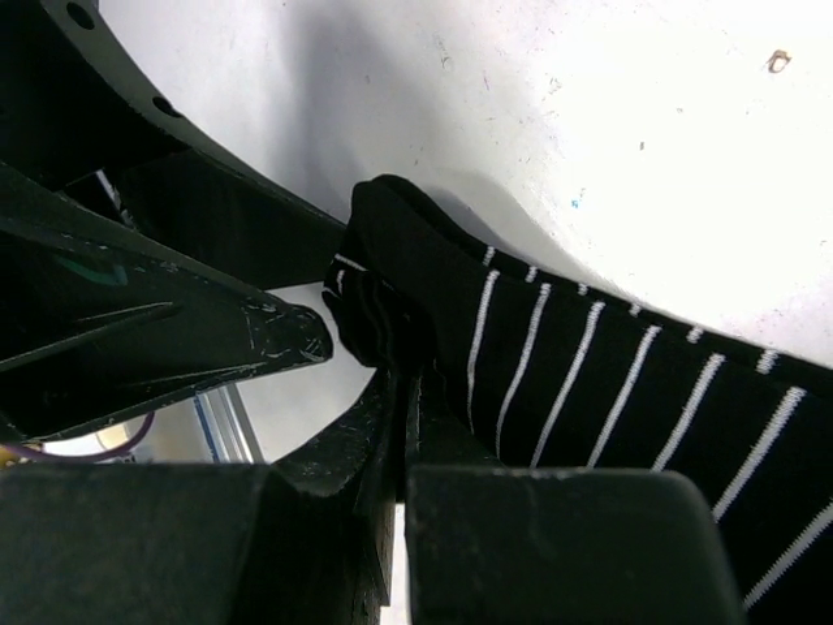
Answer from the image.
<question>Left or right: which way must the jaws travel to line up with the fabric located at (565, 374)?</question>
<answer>right</answer>
